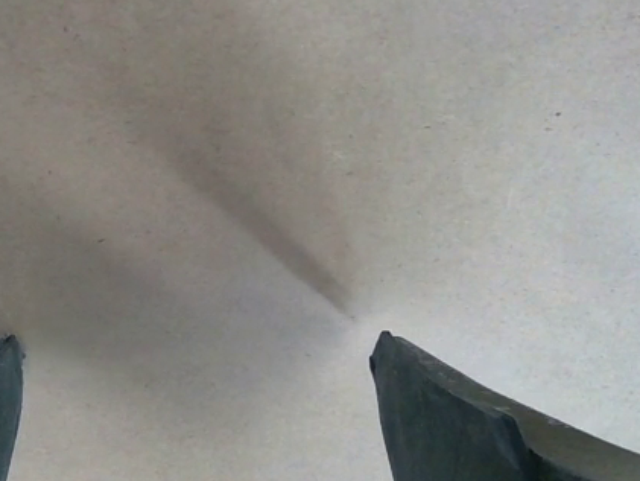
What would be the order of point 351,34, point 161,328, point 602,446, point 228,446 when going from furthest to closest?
point 228,446 > point 161,328 > point 351,34 > point 602,446

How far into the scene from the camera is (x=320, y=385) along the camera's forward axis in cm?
18.0

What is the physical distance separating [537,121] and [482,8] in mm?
30

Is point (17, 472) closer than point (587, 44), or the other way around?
point (587, 44)

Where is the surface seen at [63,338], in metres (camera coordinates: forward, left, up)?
(0.151, 0.062, -0.024)

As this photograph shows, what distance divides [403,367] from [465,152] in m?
0.051

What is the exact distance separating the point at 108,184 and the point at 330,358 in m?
0.076

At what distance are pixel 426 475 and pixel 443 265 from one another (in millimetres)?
62

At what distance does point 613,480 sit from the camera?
3.03 inches

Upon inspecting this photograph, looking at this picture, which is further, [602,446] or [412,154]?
[412,154]

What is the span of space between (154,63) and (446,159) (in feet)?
0.220

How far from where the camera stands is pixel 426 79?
0.460ft

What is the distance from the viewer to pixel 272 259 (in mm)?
154

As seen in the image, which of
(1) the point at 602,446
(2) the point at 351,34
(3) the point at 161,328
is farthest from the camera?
(3) the point at 161,328

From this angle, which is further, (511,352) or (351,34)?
(511,352)

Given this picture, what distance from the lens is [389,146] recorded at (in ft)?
0.480

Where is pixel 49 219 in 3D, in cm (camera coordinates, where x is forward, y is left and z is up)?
(13.4, 5.8, 0.5)

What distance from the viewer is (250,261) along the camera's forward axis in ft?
0.501

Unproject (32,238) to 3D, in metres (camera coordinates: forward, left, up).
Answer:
(0.135, 0.062, 0.001)

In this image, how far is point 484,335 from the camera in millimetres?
185

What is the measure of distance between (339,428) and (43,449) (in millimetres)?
84

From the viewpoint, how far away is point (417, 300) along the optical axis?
0.172m

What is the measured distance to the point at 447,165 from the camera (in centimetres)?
15.3
